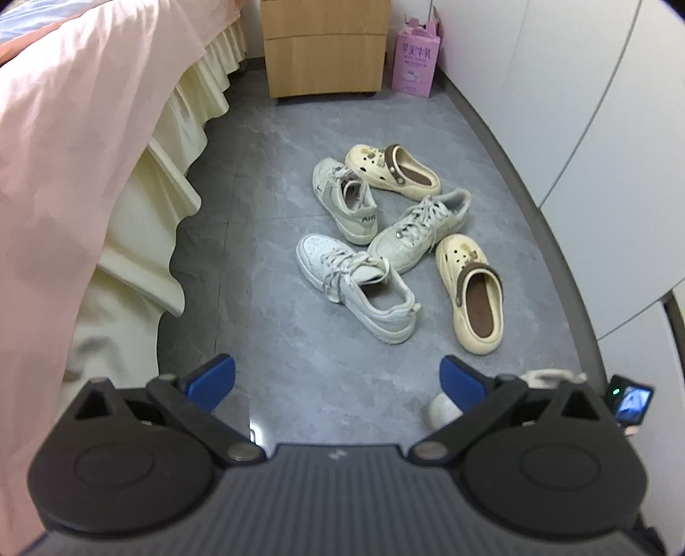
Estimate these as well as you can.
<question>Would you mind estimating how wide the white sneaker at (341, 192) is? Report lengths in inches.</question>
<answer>Around 4.1 in, I'd say.</answer>
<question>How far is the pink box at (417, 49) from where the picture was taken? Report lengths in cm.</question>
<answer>90.5 cm, roughly.</answer>
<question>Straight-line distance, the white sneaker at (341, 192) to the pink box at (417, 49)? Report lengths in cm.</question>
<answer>Straight line: 76.8 cm.</answer>
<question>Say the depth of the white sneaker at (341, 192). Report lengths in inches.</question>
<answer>About 25.9 in from the camera.</answer>
